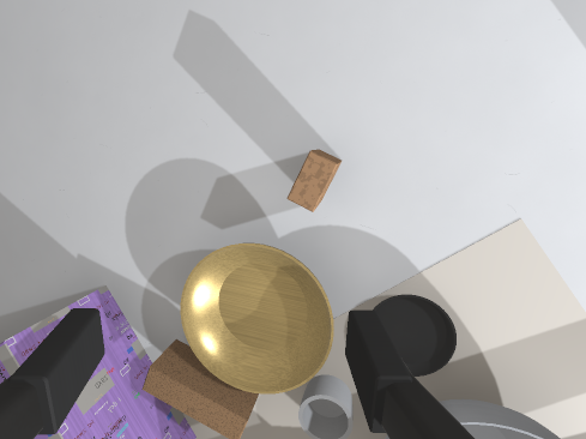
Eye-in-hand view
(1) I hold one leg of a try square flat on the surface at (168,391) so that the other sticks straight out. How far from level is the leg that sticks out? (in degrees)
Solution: 90°
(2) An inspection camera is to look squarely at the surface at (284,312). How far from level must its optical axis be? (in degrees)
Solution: 90°
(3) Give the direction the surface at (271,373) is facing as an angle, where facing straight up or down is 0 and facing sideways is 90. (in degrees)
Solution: 47°
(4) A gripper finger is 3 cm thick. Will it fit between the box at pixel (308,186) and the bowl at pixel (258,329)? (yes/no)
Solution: yes
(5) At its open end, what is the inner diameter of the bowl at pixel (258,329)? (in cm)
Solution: 12 cm
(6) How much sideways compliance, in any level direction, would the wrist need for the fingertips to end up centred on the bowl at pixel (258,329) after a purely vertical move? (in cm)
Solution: 9 cm
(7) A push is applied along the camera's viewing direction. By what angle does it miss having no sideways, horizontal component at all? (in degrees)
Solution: 16°
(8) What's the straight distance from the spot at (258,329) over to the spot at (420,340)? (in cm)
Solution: 13 cm
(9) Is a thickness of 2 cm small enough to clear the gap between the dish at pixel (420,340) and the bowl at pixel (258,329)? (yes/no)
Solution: yes
